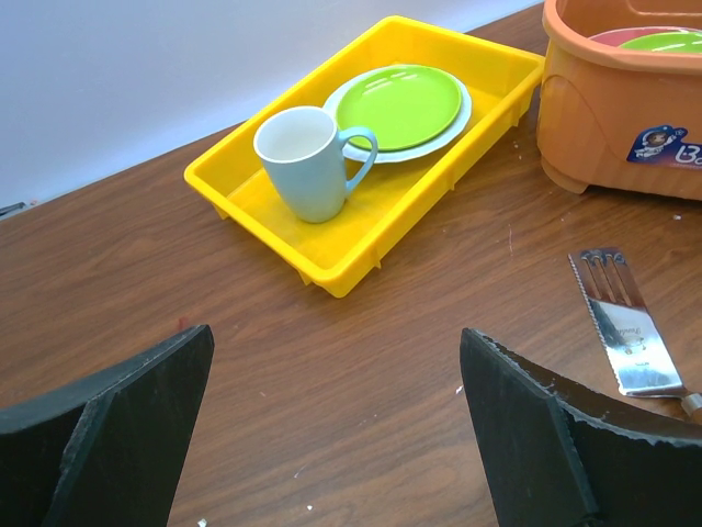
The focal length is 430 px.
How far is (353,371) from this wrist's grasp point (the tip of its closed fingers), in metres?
0.243

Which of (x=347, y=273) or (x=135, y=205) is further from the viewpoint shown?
(x=135, y=205)

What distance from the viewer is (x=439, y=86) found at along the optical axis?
0.511 metres

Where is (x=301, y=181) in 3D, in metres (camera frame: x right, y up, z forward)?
(-0.055, 0.083, 0.414)

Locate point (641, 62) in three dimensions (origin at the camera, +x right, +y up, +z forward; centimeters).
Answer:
(19.8, 14.3, 29.5)

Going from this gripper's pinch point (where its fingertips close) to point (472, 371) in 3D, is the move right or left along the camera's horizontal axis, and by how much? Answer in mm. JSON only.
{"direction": "right", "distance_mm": 44}

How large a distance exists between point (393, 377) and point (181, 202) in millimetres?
356

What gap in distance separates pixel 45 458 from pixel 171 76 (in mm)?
613

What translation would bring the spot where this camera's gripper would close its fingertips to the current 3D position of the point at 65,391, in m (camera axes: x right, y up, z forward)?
(-0.054, -0.002, -0.059)

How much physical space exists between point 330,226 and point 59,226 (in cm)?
37.4

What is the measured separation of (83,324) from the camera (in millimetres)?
463

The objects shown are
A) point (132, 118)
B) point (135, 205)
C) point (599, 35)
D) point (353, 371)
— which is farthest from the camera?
point (132, 118)

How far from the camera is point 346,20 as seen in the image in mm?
602

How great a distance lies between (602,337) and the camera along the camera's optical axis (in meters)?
0.358

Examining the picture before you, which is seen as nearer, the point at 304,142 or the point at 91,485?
the point at 91,485

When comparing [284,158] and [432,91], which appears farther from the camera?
[432,91]

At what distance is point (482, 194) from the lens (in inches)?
18.30

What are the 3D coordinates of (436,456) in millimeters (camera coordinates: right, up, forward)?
(61, -147, 332)

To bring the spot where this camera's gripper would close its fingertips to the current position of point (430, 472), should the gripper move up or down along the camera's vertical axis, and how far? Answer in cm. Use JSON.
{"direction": "down", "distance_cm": 13.3}

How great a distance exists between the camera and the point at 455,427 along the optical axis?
1.118 feet

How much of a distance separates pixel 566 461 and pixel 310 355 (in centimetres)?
33.5

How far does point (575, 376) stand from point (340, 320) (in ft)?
0.684

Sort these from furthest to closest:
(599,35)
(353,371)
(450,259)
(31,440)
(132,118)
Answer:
1. (132,118)
2. (599,35)
3. (450,259)
4. (353,371)
5. (31,440)

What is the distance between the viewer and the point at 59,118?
0.558 m

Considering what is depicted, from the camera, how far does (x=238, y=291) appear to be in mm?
452

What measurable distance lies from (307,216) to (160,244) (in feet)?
0.617

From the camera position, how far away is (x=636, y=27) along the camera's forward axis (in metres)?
0.479
